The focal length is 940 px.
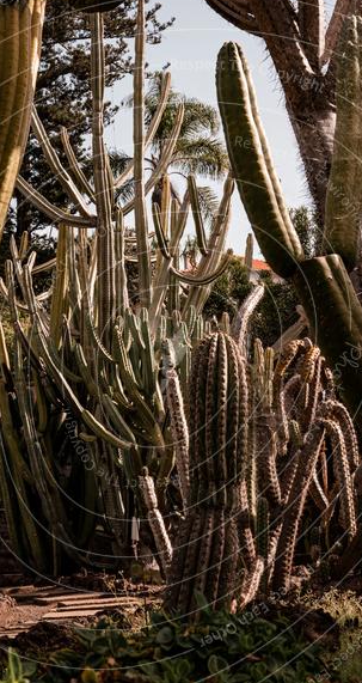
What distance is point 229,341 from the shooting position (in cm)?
455

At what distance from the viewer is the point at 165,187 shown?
26.6 feet

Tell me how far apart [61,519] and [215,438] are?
356 cm

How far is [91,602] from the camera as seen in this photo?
6.61m

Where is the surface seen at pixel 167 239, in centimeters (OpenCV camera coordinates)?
(-11, -83, 776)

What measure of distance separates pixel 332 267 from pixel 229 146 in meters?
0.72

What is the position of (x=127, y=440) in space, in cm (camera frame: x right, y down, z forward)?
(-40, 74, 695)

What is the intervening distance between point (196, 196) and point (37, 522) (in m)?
2.93

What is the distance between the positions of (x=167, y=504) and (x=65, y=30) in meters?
7.00

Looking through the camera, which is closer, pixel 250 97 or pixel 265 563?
pixel 250 97

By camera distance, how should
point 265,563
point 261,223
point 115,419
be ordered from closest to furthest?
1. point 261,223
2. point 265,563
3. point 115,419

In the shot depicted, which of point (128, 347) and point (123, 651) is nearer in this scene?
point (123, 651)

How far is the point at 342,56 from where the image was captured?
407 centimetres

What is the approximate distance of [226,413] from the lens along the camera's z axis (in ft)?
14.3

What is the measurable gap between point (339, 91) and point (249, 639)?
7.52ft

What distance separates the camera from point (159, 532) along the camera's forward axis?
5778mm

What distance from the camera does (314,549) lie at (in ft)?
22.6

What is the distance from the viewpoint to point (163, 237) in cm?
704

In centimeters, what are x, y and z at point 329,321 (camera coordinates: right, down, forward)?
(58, -8, 373)

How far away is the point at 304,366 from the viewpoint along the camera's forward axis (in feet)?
21.4

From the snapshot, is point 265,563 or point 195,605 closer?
point 195,605

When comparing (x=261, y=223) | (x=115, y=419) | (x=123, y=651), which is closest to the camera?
(x=123, y=651)

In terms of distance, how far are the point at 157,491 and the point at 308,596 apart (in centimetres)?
184
